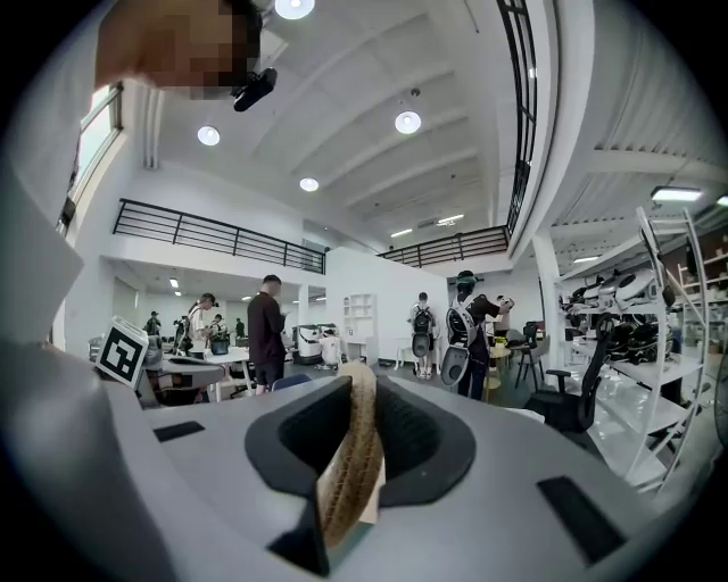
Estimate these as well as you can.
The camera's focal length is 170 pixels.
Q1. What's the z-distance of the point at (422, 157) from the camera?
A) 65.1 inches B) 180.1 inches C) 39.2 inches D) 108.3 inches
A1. B)

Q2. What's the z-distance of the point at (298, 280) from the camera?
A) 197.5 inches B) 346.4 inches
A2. A)

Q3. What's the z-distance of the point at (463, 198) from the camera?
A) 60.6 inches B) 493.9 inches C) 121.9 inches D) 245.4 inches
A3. D)

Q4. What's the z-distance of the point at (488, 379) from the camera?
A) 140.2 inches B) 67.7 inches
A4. B)

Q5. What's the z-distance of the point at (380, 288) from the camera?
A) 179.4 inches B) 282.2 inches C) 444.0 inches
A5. A)

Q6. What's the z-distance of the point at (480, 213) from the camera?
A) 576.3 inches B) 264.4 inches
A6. B)

